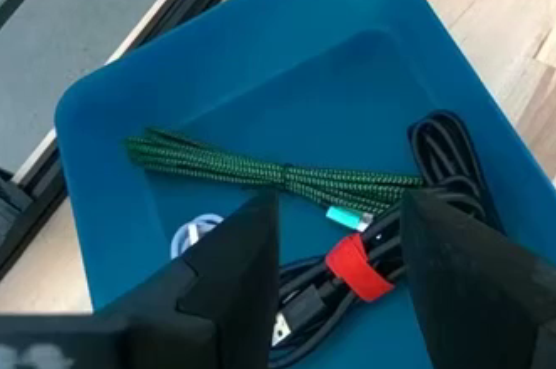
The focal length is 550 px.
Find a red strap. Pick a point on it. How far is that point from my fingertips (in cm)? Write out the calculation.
Where the fingertips would meet: pixel (346, 216), depth ≈ 11.0 cm
Red strap: pixel (346, 259), depth ≈ 23.4 cm
Ahead = object depth - fingertip depth = 23.4 - 11.0 = 12.4 cm
Right of the fingertips ≈ 1.2 cm
Down from the fingertips ≈ 4.0 cm
Distance = √(ahead² + right² + down²) = √(12.4² + 1.2² + 4.0²) = 13.1 cm
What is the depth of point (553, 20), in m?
0.29
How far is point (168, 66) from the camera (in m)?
0.28
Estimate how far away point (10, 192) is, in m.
0.31
